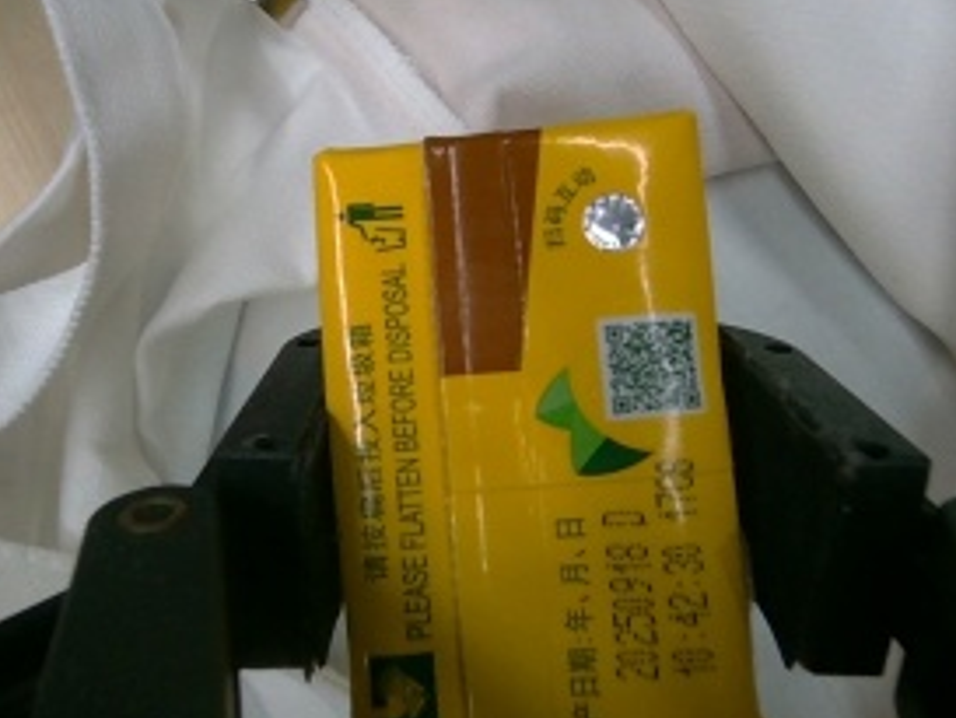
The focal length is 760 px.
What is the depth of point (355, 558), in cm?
7.5
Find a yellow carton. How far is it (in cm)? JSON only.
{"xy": [530, 429], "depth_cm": 8.8}
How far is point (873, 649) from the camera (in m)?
0.07
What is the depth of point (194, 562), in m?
0.06
